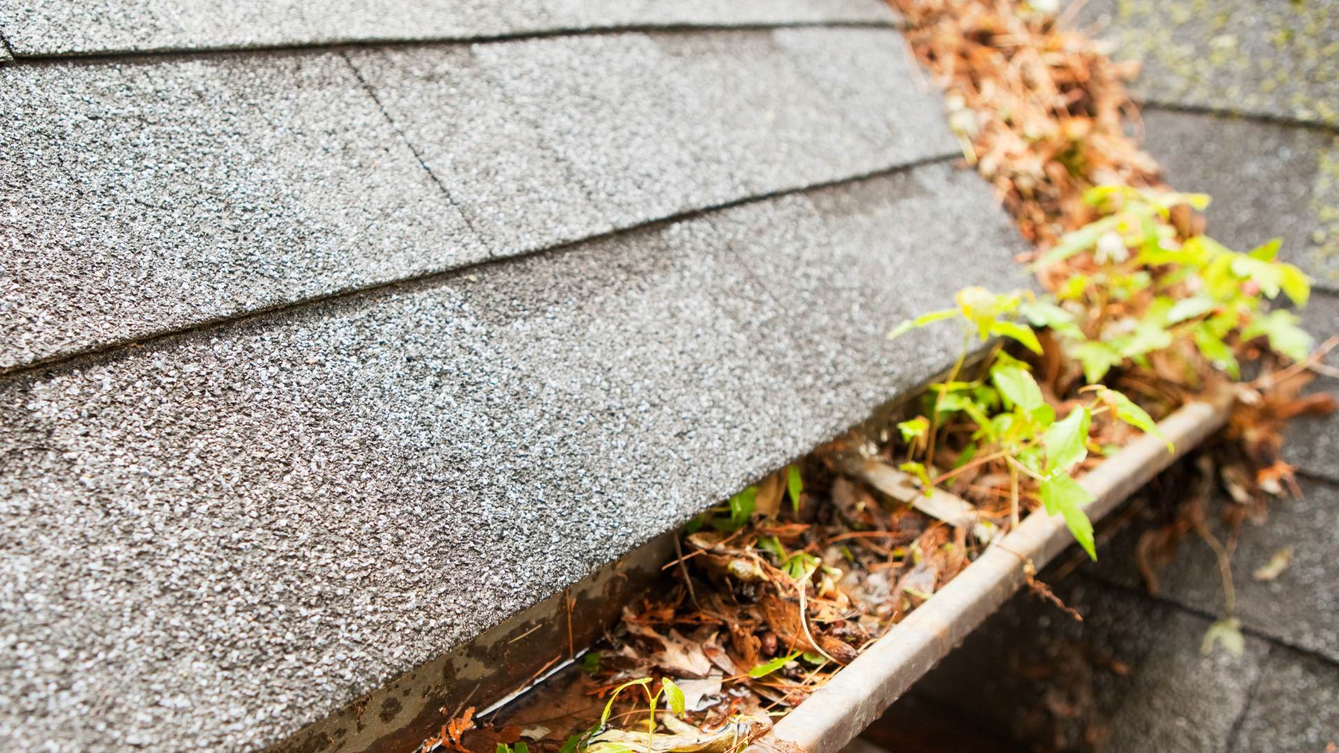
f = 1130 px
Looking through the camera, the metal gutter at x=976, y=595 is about 0.58 meters away.
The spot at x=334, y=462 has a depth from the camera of 0.47 meters.
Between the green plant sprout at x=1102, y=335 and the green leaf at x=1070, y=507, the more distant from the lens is the green plant sprout.
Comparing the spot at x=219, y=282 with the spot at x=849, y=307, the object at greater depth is the spot at x=849, y=307.
